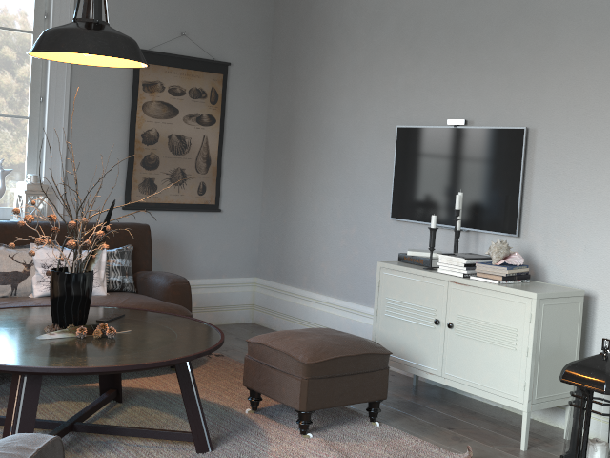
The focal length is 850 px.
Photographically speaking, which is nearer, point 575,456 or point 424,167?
point 575,456

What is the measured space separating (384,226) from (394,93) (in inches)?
34.7

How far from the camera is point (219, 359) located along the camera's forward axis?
5428 mm

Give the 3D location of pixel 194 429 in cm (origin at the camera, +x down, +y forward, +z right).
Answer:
(86, 370, -47)

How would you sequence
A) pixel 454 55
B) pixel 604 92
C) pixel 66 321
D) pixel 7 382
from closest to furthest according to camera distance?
1. pixel 66 321
2. pixel 604 92
3. pixel 7 382
4. pixel 454 55

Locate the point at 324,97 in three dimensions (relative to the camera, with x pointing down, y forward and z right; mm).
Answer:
(-951, 6113, 143)

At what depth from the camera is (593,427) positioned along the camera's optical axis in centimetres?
367

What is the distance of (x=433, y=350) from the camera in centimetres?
447

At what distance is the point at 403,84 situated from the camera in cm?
543

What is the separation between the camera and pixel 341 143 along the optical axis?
595cm

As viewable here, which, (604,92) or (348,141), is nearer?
(604,92)

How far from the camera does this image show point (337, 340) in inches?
164

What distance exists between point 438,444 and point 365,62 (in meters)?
2.77

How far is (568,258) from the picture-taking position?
173 inches

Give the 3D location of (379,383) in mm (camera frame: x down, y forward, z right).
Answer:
(756, 4158, 369)

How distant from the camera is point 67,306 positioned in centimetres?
368

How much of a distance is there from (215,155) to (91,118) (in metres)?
0.99

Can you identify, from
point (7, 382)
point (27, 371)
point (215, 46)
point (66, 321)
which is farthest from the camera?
point (215, 46)

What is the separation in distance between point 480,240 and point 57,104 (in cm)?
294

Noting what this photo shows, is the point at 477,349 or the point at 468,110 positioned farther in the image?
the point at 468,110

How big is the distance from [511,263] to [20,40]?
3499mm

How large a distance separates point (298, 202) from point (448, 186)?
5.25 feet

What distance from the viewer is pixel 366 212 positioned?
5722 millimetres
